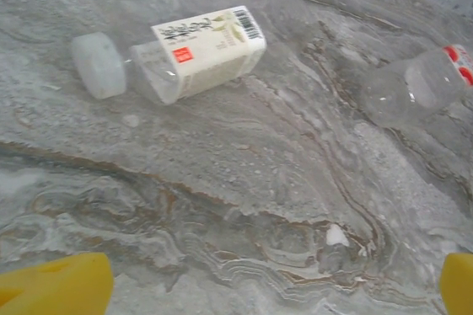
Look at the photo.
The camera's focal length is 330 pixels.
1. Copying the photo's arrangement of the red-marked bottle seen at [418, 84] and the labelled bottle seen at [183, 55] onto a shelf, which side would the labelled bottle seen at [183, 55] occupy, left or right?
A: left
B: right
A
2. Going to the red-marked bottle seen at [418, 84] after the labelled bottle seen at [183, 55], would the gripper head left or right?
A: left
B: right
B
